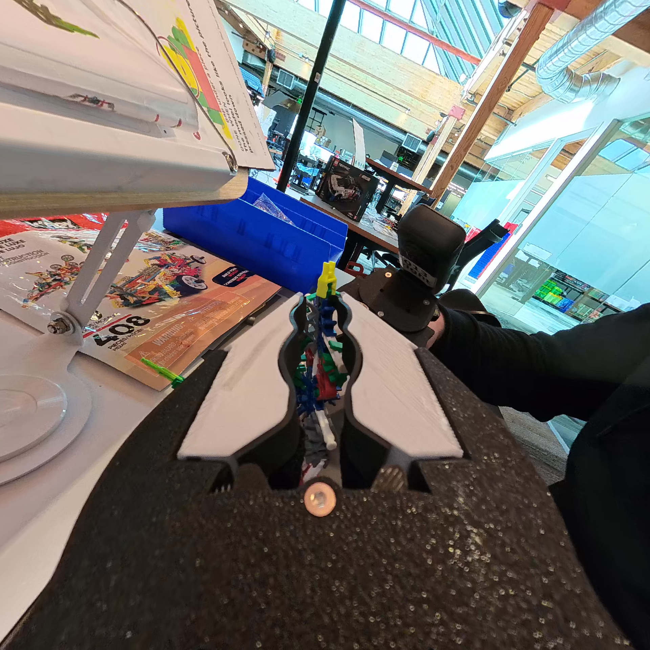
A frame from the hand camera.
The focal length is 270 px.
The estimated depth of point [489, 65] from the camera is 3.84 metres.
Looking through the camera, point [142, 642] is about 0.04 metres away.
Of point [532, 320] and point [389, 244], nearest the camera position is point [389, 244].
Between point [351, 259] and point [583, 320], the one that lies farther from the camera is point [583, 320].
The z-distance from the camera to point [208, 32] is 0.20 metres.
